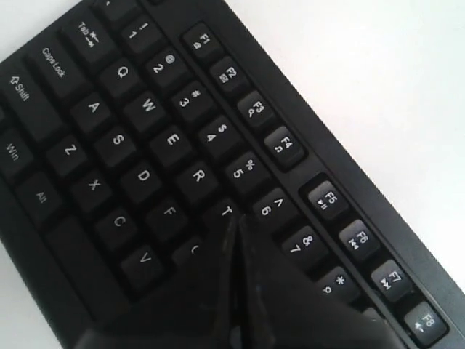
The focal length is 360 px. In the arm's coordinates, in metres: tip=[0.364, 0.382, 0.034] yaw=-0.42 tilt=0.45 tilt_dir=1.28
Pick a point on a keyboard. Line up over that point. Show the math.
Keyboard: pixel (146, 139)
Where the gripper would land: (238, 248)
Gap right in the picture ~ -0.041 m
Gap up in the picture ~ 0.044 m
Picture right, in the arm's axes = (cos(yaw), sin(yaw)) = (cos(-0.42), sin(-0.42)) = (0.913, -0.408)
Picture up, in the arm's axes = (-sin(yaw), cos(yaw)) = (0.408, 0.913)
Move = gap right * picture right + gap up * picture up = -0.041 * (0.913, -0.408) + 0.044 * (0.408, 0.913) = (-0.019, 0.057) m
Goal = tip + move = (0.364, 0.382) + (-0.019, 0.057) = (0.345, 0.439) m
Length of the move = sqrt((-0.019)**2 + 0.057**2) = 0.060 m
Lined up already (within 0.02 m)? 0.060 >= 0.02, so no
